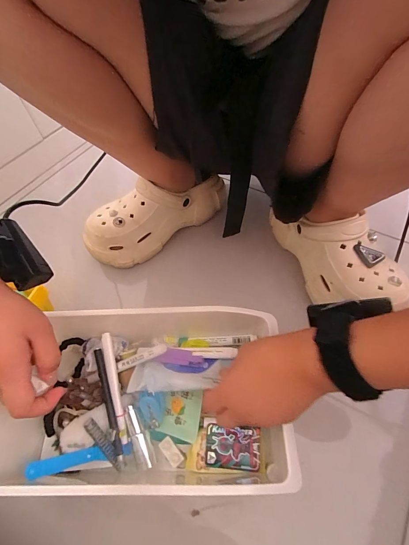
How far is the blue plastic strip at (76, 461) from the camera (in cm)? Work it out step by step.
Opposite edges: (24, 473), (131, 446)
Actual span parallel to the image plane: about 11.7 cm
Span in pixels = sqrt((131 - 24)^2 + (473 - 446)^2) = 110 px
Focal length: about 280 px
Depth = focal length * actual span / span in pixels = 280 * 11.7 / 110 = 29.8 cm
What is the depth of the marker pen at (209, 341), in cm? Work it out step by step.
Opposite edges: (163, 341), (255, 339)
Actual span parallel to the image plane: about 11.8 cm
Span in pixels = sqrt((255 - 163)^2 + (341 - 339)^2) = 92 px
Depth = focal length * actual span / span in pixels = 280 * 11.8 / 92 = 35.9 cm
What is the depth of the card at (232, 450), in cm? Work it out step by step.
Opposite edges: (205, 447), (260, 447)
Actual span parallel to the image plane: about 6.1 cm
Span in pixels = 260 - 205 = 55 px
Depth = focal length * actual span / span in pixels = 280 * 6.1 / 55 = 31.1 cm
